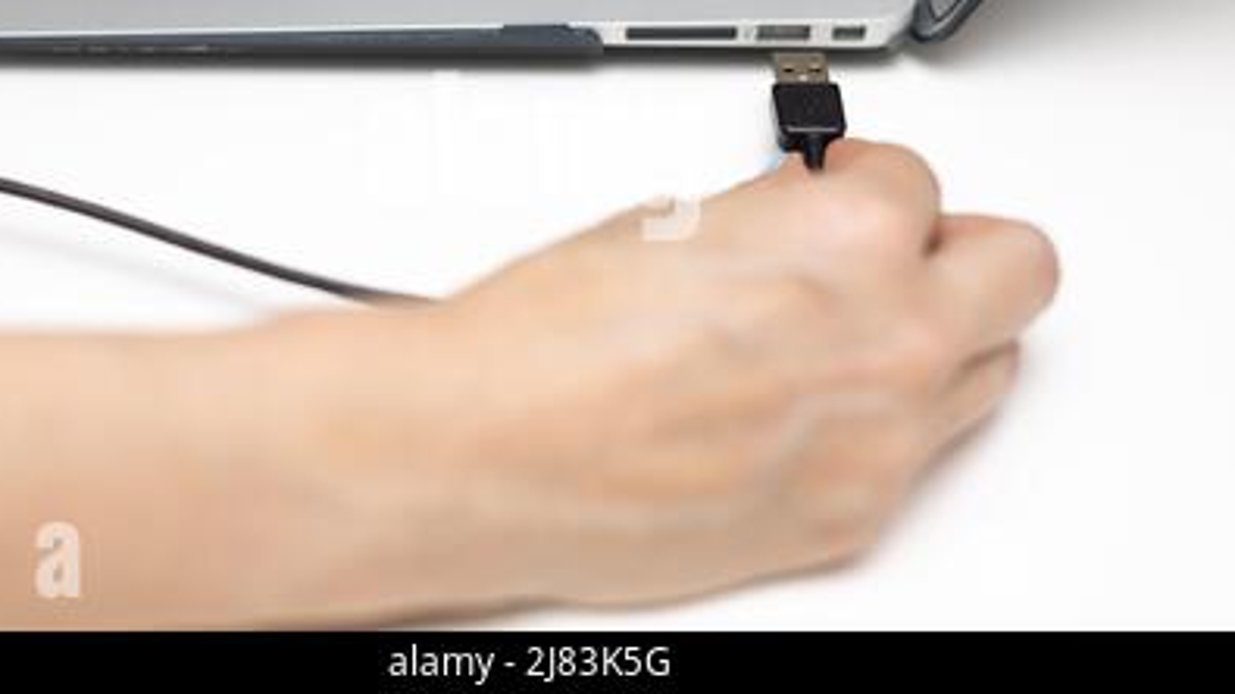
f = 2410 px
### Tell me the distance from the viewpoint to the black usb connector at (808,107). [centimetres] Roughly is fine. Reply in plain English.
I'd estimate 51 cm.

### What is the Euclidean distance between the black usb connector at (808,107) and the spot at pixel (57,4), in centimetres? Roughly is fine. Reply in plain English.
Around 16 cm, point to point.

### Which would the camera see as farther away: the spot at pixel (486,554) or the spot at pixel (57,4)? Reply in plain English.
The spot at pixel (57,4) lies farther out.

